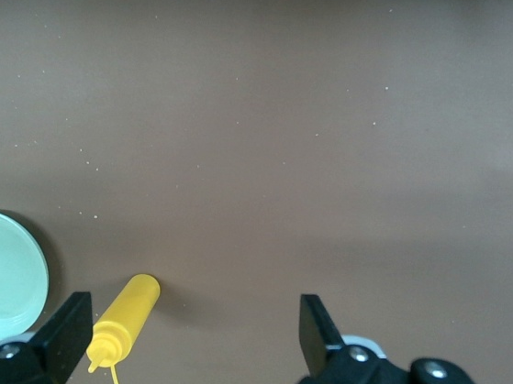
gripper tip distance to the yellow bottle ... 0.259 meters
